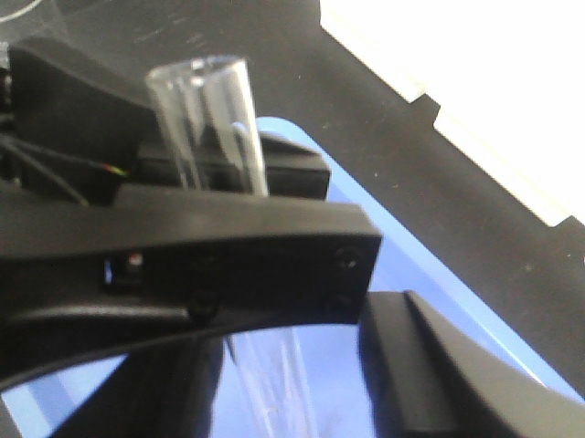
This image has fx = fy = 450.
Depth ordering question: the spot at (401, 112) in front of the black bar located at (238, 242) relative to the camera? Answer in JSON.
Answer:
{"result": false}
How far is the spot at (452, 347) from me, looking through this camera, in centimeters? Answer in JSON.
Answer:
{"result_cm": 8.4}
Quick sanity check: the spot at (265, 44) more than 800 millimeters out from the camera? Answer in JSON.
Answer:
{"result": false}
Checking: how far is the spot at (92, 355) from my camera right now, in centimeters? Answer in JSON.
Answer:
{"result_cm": 7.9}
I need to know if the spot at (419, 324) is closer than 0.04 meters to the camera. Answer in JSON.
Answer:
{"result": false}
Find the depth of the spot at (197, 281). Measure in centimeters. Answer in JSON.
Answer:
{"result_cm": 7.8}
